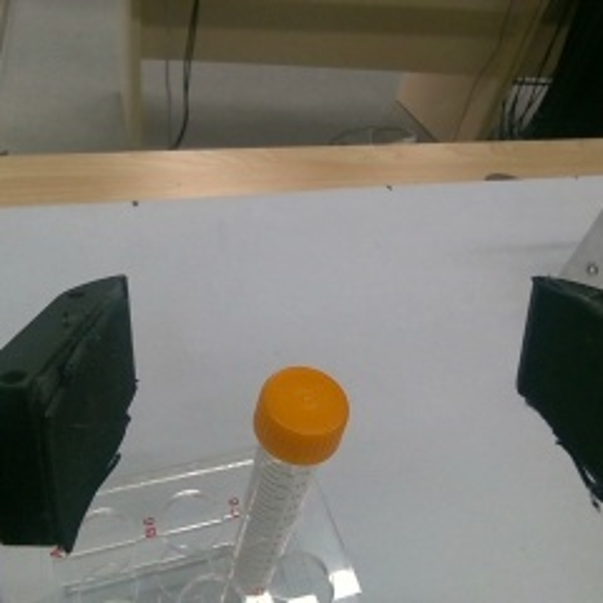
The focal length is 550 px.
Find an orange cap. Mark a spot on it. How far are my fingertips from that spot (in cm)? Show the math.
Where the fingertips would meet: at (319, 311), depth ~ 11.2 cm
Orange cap: at (302, 405), depth ~ 12.3 cm
Forward = object depth - fingertip depth = 12.3 - 11.2 = 1.1 cm
Right of the fingertips ~ -0.3 cm
Down from the fingertips ~ 2.1 cm
Straight-line distance = sqrt(forward**2 + right**2 + down**2) = sqrt(1.1**2 + (-0.3)**2 + 2.1**2) = 2.4 cm
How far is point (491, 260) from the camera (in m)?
0.386
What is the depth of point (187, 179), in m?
0.440
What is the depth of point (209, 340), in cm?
29.4
